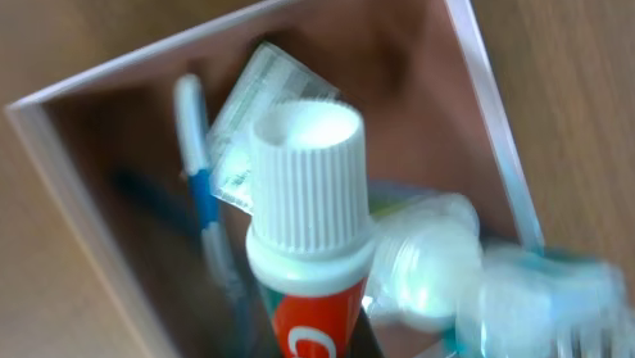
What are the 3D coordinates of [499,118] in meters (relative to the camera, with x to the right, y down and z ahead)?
(0.092, -0.030, 0.212)

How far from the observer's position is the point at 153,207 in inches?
9.61

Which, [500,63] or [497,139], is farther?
[500,63]

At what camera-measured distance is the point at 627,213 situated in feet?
1.234

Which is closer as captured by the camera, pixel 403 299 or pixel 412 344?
pixel 403 299

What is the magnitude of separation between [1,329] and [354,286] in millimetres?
253

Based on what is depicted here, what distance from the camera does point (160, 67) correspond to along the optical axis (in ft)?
0.784

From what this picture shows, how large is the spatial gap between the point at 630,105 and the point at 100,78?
41.0cm

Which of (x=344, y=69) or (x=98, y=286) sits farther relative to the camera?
(x=344, y=69)

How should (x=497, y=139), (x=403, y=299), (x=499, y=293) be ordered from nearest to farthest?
1. (x=499, y=293)
2. (x=403, y=299)
3. (x=497, y=139)

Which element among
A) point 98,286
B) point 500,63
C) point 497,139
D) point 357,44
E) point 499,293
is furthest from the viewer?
point 500,63

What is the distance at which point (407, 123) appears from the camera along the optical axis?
28.5cm

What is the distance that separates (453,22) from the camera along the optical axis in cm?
20.4

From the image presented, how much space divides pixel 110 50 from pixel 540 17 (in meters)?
0.310

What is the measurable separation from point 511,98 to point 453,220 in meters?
0.196

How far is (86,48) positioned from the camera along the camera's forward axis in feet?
0.747

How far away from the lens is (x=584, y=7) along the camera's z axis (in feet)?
1.109

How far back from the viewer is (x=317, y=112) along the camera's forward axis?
0.226ft

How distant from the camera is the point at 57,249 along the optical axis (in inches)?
9.16

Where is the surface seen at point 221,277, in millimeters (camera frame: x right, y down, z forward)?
(-61, 62, 261)

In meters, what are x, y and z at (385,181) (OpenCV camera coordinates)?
(0.047, 0.002, 0.292)

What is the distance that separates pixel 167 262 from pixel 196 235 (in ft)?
0.078
